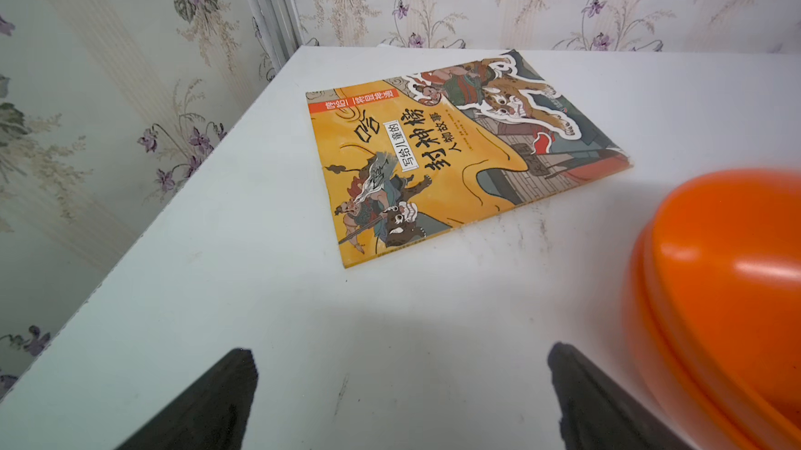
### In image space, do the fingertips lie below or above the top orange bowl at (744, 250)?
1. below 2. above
1

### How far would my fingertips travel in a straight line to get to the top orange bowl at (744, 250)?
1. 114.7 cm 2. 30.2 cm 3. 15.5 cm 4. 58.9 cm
3

